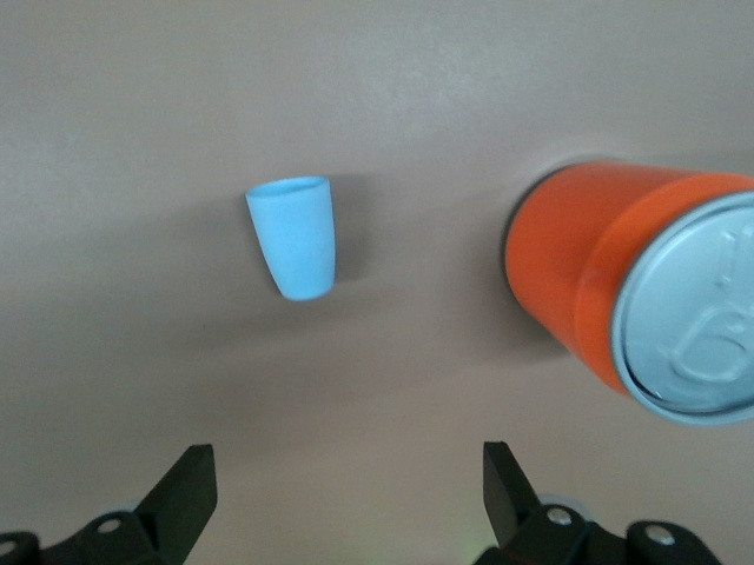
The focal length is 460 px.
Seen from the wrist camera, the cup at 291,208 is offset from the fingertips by 6.4 centimeters to the left.
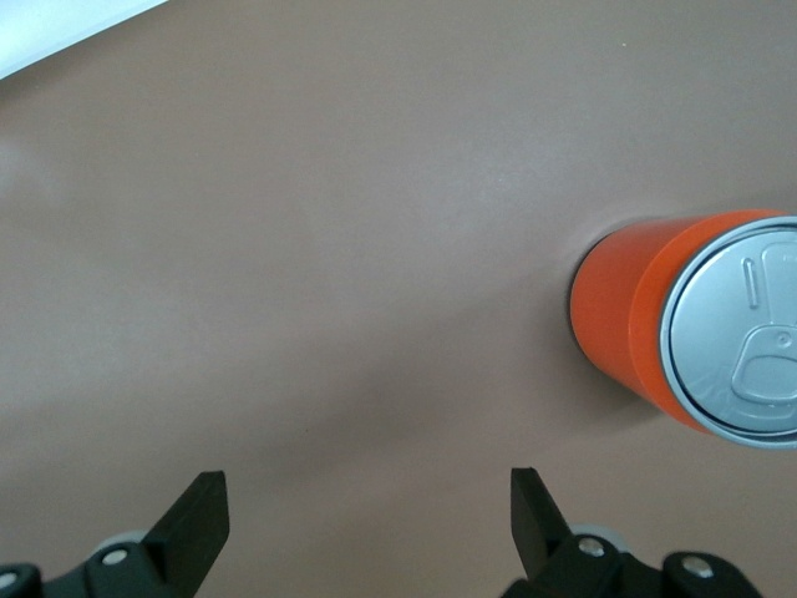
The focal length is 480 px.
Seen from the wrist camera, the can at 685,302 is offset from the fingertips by 21.3 centimeters to the right.
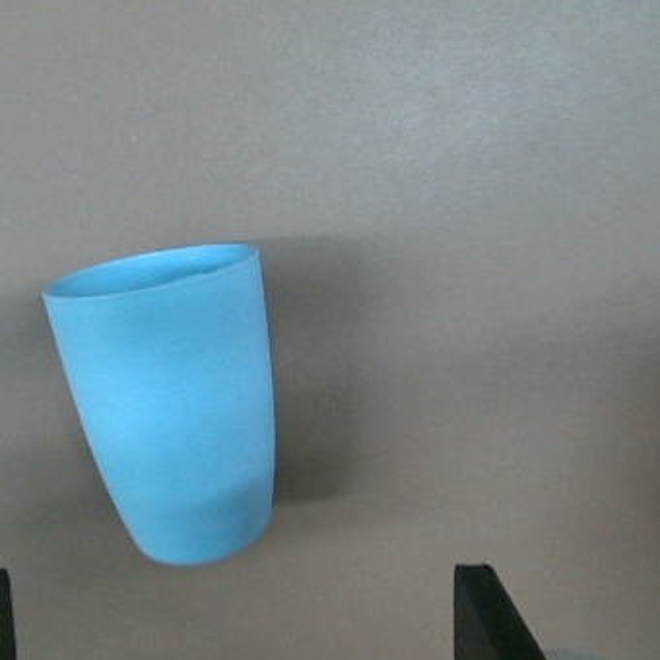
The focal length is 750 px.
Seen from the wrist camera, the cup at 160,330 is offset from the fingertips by 2.8 centimeters to the left.
